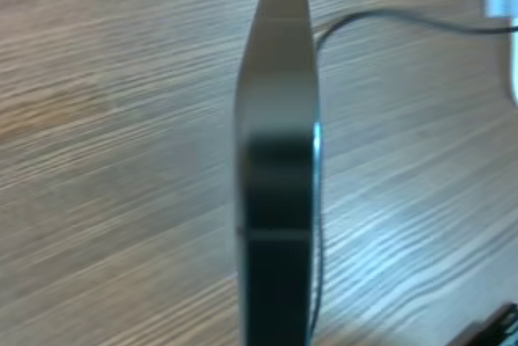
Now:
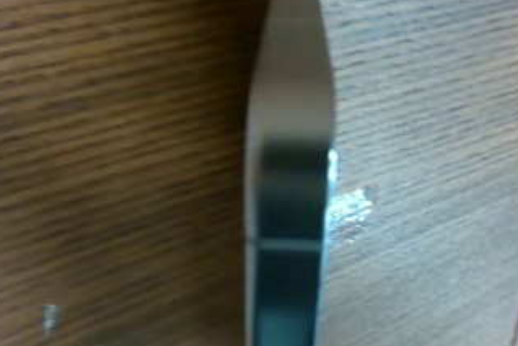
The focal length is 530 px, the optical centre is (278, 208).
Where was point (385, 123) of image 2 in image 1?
[96, 40]
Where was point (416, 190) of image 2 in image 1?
[142, 83]
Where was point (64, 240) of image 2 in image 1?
out of view
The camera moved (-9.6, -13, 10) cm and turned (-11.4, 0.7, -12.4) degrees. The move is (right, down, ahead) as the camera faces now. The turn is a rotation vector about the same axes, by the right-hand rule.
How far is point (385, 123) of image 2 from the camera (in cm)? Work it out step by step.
In image 1: (96, 40)
Lens distortion: small
With the camera's turn undone = (96, 40) rotated by (11.4, -0.7, 12.4) degrees = (127, -127)
Disparity in x = 127 - 385 = -258 px
Pixels from centre = 127 - 278 = -151 px
Depth = (focal length * move right - pixels from centre * move ahead) / disparity = (530 * (-9.6) - (-151) * 10) / (-258) = (-5088 - (-1510)) / (-258) = -3578 / (-258) = 13.9 cm
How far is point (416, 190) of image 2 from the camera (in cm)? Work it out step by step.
In image 1: (142, 83)
Lens distortion: small
With the camera's turn undone = (142, 83) rotated by (11.4, -0.7, 12.4) degrees = (169, -65)
Disparity in y = -65 - 190 = -255 px
Pixels from centre = -65 - 208 = -273 px
Depth = (focal length * move down - pixels from centre * move ahead) / disparity = (530 * (-13) - (-273) * 10) / (-255) = (-6890 - (-2730)) / (-255) = -4160 / (-255) = 16.3 cm
